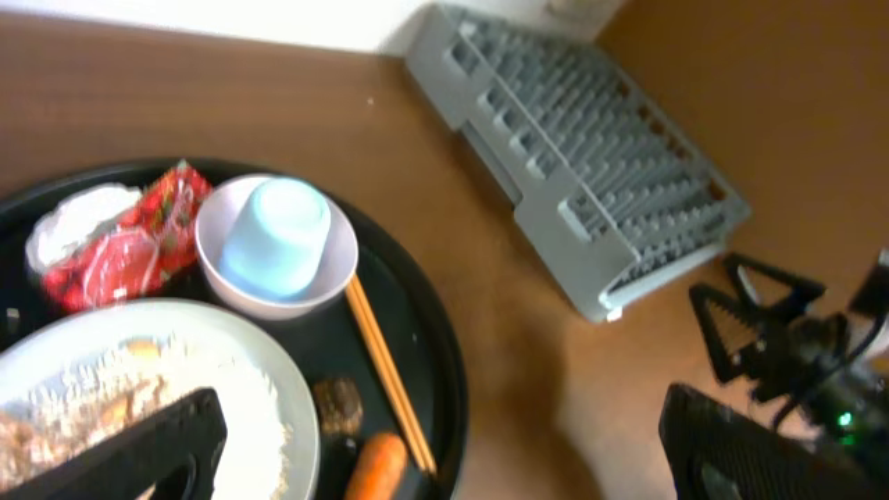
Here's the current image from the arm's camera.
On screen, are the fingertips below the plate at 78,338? yes
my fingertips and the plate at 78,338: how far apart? 0.283 metres
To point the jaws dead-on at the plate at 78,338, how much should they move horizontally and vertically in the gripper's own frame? left: 0.222 metres, down: 0.094 metres
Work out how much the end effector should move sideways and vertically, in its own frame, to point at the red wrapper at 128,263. left: 0.218 metres, down: 0.070 metres
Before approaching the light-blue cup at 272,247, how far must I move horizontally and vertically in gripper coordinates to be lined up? left: 0.116 metres, down: 0.060 metres
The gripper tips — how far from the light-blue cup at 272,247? 0.241 metres
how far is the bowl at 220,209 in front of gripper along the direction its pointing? 0.247 metres
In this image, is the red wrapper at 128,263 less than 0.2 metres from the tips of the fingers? no
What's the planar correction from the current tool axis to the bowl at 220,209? left: 0.170 metres, down: 0.049 metres
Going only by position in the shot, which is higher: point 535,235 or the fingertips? point 535,235
